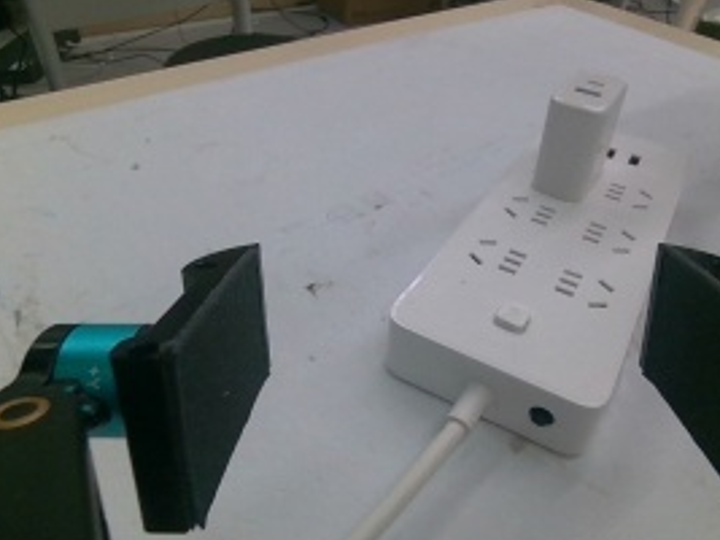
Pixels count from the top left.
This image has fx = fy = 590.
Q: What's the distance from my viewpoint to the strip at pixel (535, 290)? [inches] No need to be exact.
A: 10 inches
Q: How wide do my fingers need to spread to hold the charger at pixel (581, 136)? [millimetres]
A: 31 millimetres
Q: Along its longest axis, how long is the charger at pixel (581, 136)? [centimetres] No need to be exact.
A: 6 centimetres
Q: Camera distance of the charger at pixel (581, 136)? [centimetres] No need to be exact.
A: 27 centimetres
